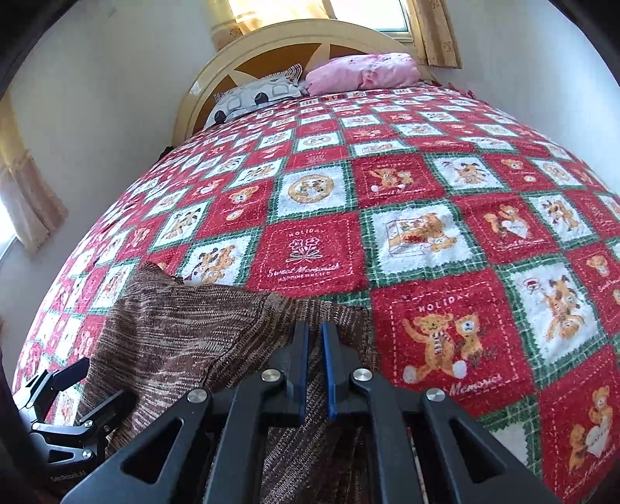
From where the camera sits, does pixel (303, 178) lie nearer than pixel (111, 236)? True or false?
true
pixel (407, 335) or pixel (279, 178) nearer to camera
pixel (407, 335)
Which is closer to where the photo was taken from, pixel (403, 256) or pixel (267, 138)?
pixel (403, 256)
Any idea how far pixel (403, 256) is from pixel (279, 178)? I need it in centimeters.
19.2 centimeters
